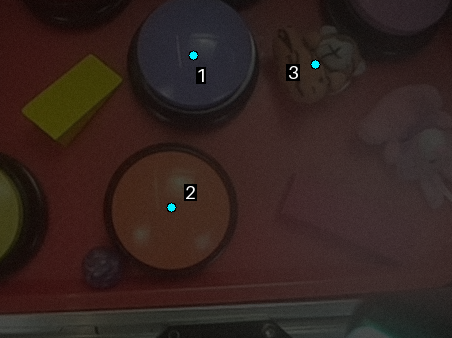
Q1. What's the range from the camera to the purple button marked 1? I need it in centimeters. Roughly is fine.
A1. Approx. 26 cm

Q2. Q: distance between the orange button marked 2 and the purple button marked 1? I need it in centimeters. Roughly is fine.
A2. Approx. 9 cm

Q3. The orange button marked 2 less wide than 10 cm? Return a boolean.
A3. True

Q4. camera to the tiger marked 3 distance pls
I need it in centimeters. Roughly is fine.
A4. Approx. 27 cm

